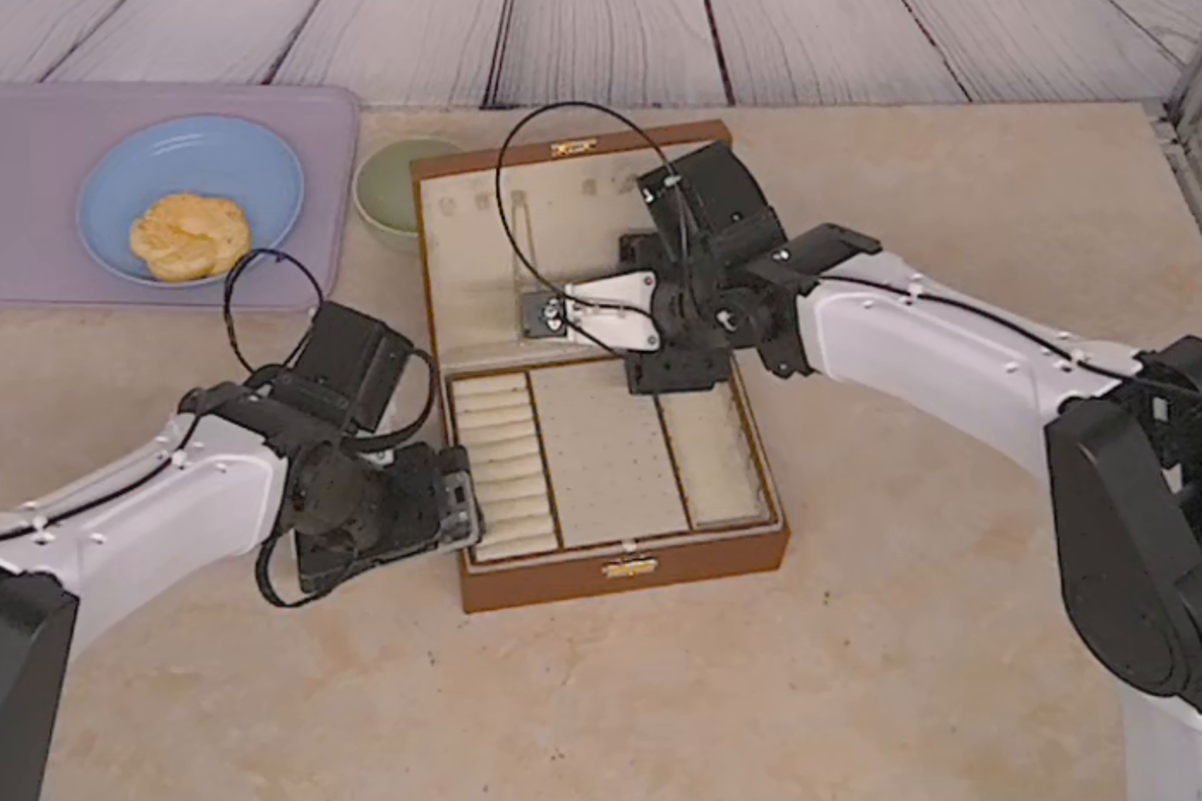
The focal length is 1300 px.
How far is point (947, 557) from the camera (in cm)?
94.6
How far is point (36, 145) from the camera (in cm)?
121.0
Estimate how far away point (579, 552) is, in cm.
88.8
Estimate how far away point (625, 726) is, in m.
0.864
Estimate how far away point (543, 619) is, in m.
0.913
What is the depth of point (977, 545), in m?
0.946
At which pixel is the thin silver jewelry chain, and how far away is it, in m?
(246, 650), 0.903 m
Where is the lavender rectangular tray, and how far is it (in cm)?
(28, 150), 120.8 cm
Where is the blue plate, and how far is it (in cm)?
(179, 152), 119.0 cm
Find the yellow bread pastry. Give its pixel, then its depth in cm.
(184, 236), 109.6 cm
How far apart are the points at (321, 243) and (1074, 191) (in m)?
0.690
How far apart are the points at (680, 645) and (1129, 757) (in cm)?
34.2
